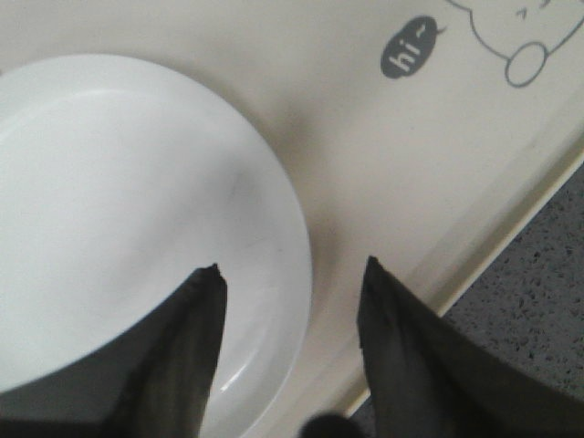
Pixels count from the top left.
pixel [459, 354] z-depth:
7.9 centimetres
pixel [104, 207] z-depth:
20.6 centimetres
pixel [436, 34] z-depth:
20.1 centimetres
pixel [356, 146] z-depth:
20.1 centimetres
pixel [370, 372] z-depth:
11.7 centimetres
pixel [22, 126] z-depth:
20.9 centimetres
